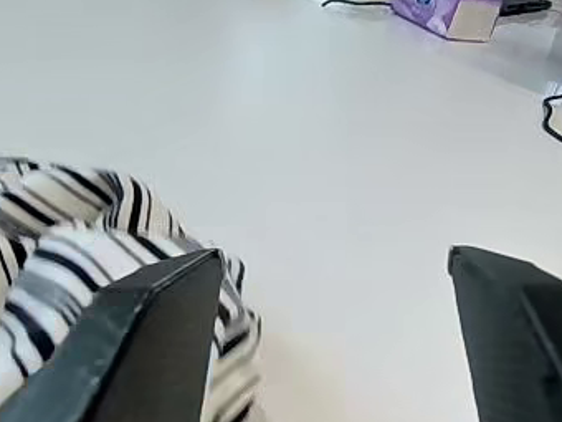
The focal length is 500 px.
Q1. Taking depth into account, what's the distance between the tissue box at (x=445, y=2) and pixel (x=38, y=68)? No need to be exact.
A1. Around 51 cm

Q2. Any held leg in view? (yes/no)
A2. No

